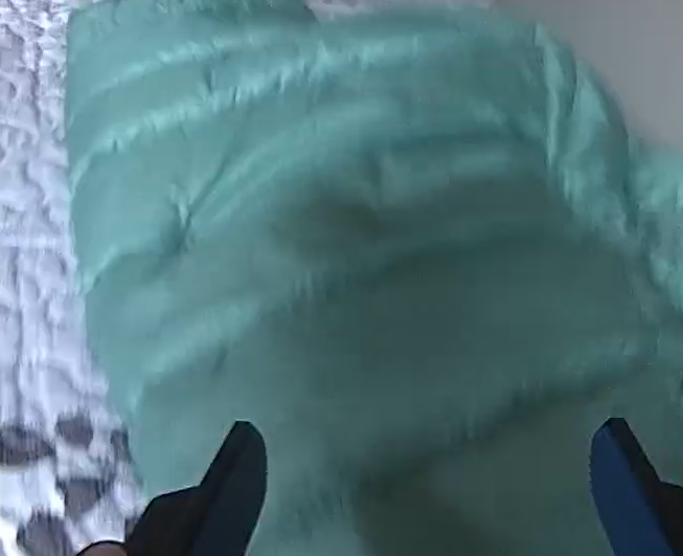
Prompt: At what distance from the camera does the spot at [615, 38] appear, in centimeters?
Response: 123.8 centimeters

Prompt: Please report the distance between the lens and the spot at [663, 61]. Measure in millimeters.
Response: 1125 millimeters

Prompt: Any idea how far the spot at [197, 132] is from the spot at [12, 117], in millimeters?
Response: 175 millimeters

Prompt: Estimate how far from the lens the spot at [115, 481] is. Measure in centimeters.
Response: 21.4 centimeters

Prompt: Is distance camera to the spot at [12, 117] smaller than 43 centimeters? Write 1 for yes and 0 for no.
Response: 1

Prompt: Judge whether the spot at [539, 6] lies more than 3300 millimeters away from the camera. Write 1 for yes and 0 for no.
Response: 0

